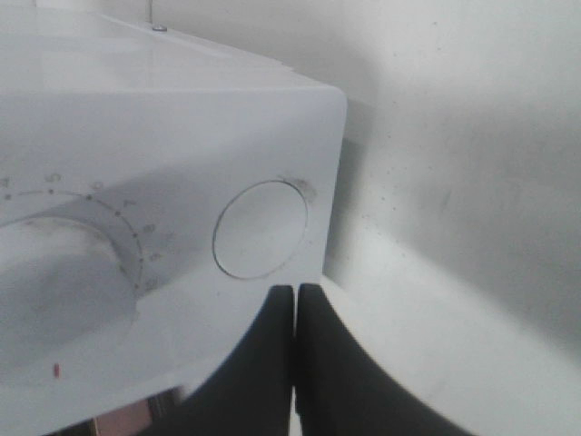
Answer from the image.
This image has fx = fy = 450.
**I'm curious how wide the flat round button is. Give it in centimetres.**
3.5

**Which one is closer to the lens, the flat round button or the marked dial, in this image?**
marked dial

